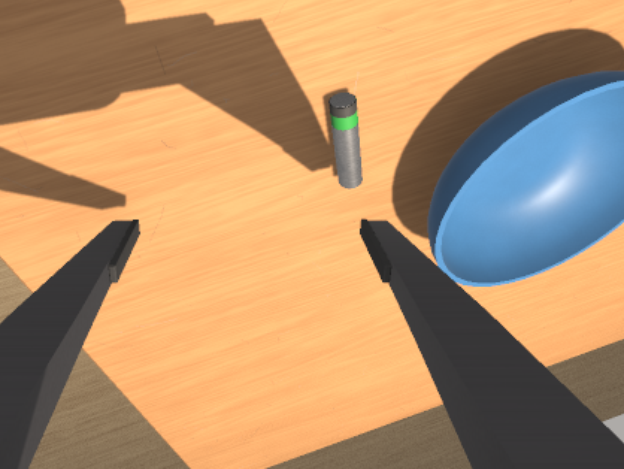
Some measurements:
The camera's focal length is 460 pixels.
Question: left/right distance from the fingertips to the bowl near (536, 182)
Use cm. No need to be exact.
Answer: Right by 15 centimeters.

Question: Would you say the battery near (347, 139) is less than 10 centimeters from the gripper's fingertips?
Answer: Yes.

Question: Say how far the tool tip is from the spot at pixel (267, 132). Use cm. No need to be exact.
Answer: About 4 centimeters.

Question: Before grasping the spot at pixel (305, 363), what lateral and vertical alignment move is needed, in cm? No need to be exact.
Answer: Right by 4 centimeters, down by 15 centimeters.

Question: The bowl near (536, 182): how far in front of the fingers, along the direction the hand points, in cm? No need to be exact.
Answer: About 7 centimeters.

